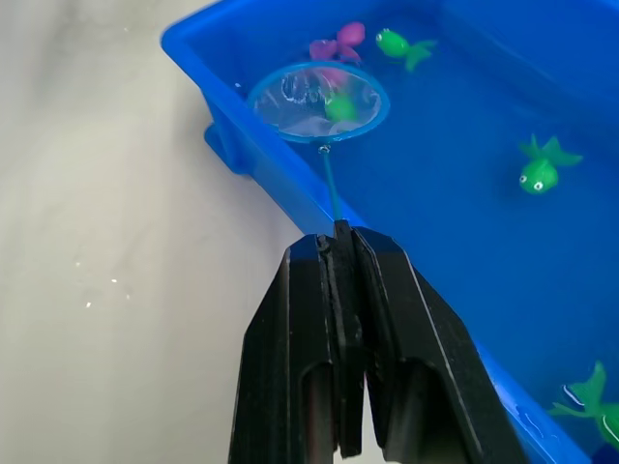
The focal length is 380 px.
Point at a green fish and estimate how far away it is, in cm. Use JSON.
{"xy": [394, 45], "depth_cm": 25.1}
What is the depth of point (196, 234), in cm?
22.7
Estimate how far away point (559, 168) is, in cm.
21.1
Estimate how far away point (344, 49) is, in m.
0.25
